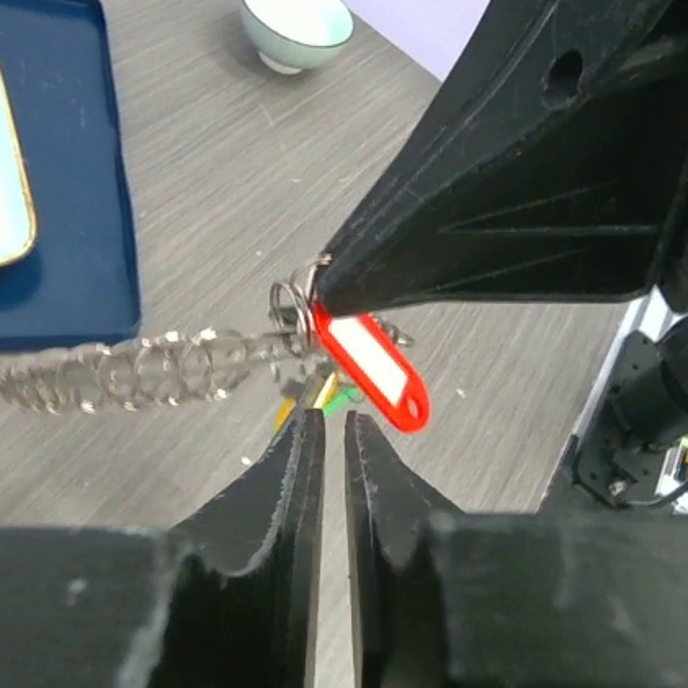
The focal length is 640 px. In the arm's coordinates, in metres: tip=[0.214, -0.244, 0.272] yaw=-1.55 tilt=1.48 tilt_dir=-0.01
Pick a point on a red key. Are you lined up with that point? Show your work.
Red key: at (375, 373)
Where the gripper would land if lowered vertically: (180, 630)
Offset right in the picture ~ 0.014 m
Offset up in the picture ~ 0.022 m
Picture right, in the arm's axes = (cos(yaw), sin(yaw)) = (cos(-1.55), sin(-1.55)) = (0.021, -1.000)
Picture up, in the arm's axes = (-sin(yaw), cos(yaw)) = (1.000, 0.021)
Move = offset right * picture right + offset up * picture up = 0.014 * (0.021, -1.000) + 0.022 * (1.000, 0.021) = (0.022, -0.014) m
New position = tip + move = (0.214, -0.244) + (0.022, -0.014) = (0.236, -0.258) m
Length of the move = sqrt(0.022**2 + (-0.014)**2) = 0.026 m
Lined up (within 0.02 m)? 0.026 >= 0.02, so no
